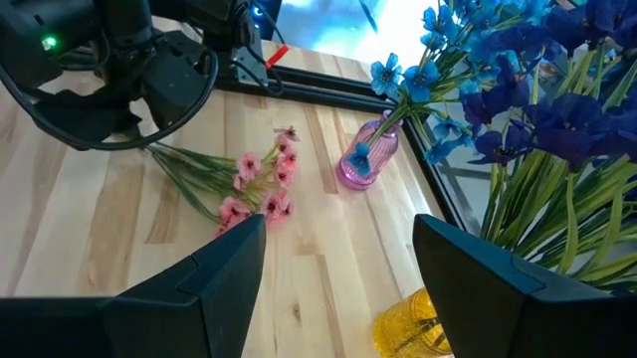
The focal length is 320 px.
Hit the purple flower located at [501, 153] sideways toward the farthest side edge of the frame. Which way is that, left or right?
Left.
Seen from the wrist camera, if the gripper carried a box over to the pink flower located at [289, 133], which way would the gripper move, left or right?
Left.
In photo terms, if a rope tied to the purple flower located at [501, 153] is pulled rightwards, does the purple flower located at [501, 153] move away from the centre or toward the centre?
Away from the centre.
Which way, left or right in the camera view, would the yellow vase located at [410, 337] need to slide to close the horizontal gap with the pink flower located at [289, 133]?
Left.
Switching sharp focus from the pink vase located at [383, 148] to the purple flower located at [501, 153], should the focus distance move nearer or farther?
Nearer.
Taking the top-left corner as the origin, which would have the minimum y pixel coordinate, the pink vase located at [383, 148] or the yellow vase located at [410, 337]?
The pink vase.
